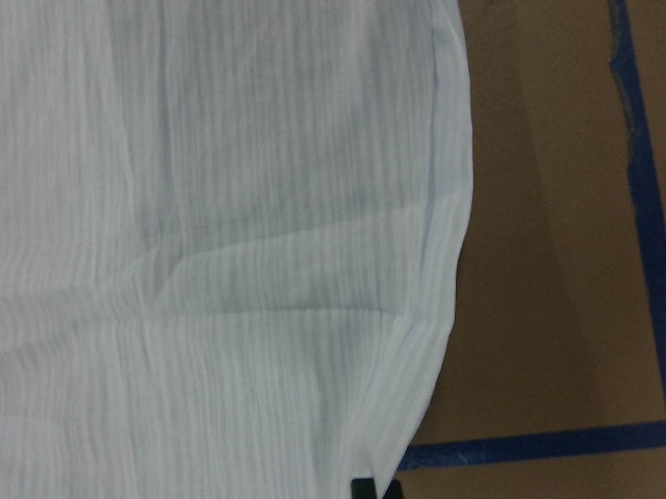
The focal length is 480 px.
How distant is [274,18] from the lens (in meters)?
0.20

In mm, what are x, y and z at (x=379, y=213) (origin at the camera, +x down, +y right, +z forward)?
(-14, 18, 193)

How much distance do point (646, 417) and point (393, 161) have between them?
13.7 cm

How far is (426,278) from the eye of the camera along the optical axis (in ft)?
0.63

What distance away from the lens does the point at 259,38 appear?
201mm

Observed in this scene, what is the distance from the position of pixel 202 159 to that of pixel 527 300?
14.5 cm

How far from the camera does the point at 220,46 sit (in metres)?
0.20

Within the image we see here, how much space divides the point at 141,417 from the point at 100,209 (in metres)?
0.09

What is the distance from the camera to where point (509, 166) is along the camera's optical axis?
0.19m

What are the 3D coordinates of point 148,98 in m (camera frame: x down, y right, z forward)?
(-0.065, -0.081, 0.210)

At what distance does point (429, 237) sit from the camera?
7.50 inches

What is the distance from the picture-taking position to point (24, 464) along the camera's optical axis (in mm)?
221

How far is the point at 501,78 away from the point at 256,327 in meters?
0.14

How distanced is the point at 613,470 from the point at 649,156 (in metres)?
0.12

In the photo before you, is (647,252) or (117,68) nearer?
(647,252)

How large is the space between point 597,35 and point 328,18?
105 millimetres

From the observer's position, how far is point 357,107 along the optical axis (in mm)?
193

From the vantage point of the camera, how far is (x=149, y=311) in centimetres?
21.0

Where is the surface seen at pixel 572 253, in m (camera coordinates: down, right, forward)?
(0.002, 0.092, 0.185)

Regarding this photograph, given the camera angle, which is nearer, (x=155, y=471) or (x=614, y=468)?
(x=614, y=468)
